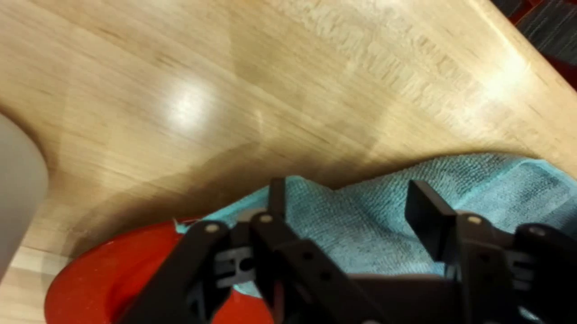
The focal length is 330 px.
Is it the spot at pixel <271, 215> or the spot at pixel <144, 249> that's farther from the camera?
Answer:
the spot at pixel <144, 249>
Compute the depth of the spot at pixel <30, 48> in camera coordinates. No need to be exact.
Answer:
around 14 cm
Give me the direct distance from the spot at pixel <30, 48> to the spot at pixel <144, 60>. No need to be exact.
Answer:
around 4 cm
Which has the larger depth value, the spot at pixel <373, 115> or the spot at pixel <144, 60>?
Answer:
the spot at pixel <373, 115>
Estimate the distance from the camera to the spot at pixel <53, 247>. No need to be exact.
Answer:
around 22 cm
